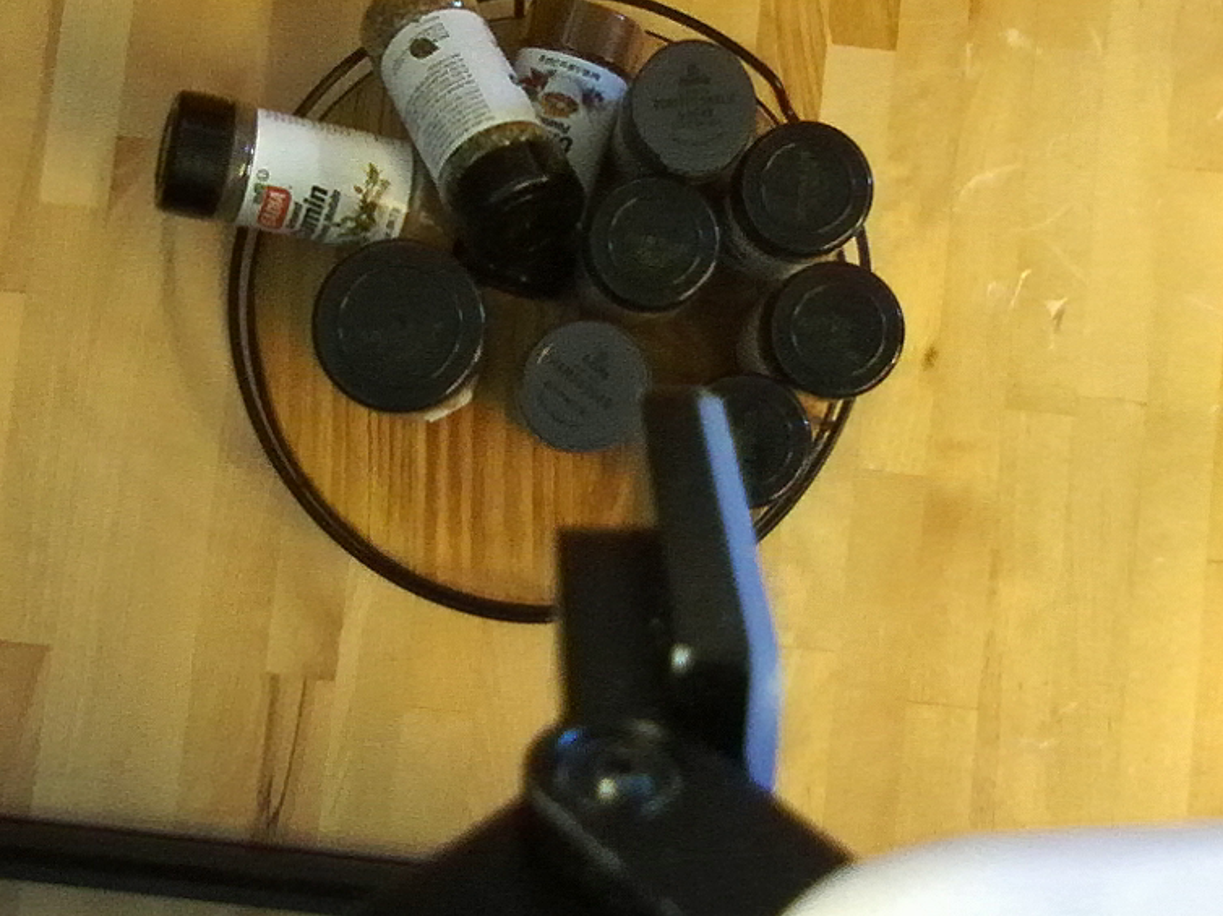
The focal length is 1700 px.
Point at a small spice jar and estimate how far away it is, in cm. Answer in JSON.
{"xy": [399, 316], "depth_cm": 53.1}
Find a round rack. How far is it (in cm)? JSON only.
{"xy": [443, 500], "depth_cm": 66.3}
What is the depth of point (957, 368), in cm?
67.9
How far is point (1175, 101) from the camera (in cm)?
68.7
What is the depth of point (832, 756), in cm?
66.8
